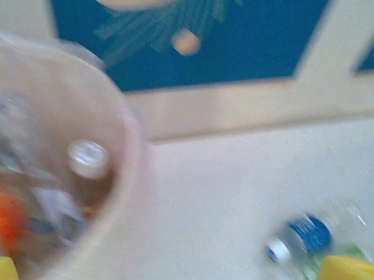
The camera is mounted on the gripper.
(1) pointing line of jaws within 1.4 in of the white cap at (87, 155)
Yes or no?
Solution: no
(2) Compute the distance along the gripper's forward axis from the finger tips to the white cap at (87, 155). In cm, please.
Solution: 18.1 cm ahead.
